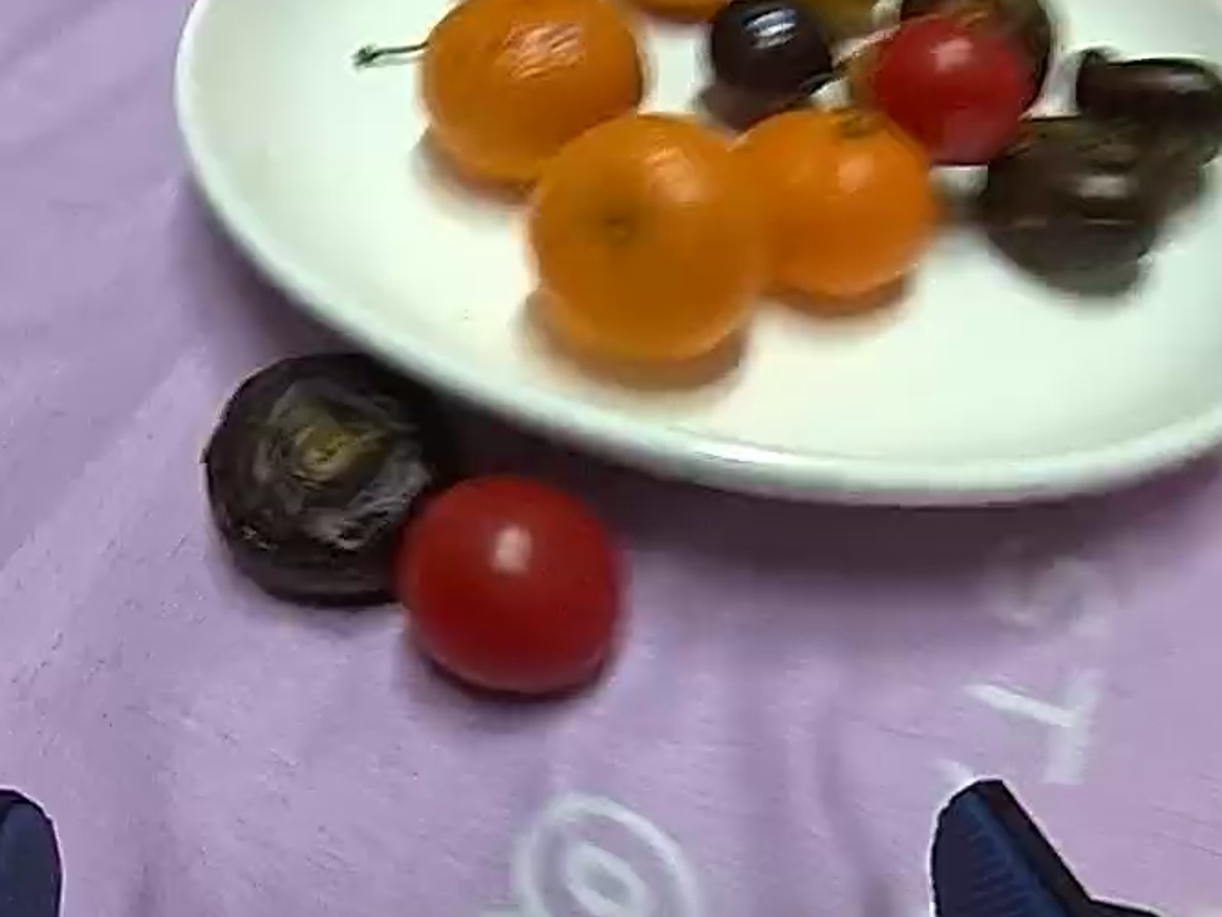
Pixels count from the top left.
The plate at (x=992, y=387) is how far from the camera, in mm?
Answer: Close to 188 millimeters.
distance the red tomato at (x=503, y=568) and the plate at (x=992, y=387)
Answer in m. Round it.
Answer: Somewhere around 0.10 meters.
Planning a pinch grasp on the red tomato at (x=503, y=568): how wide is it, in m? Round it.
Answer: That'd be about 0.03 meters.
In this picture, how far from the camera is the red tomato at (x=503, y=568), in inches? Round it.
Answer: Somewhere near 6 inches.
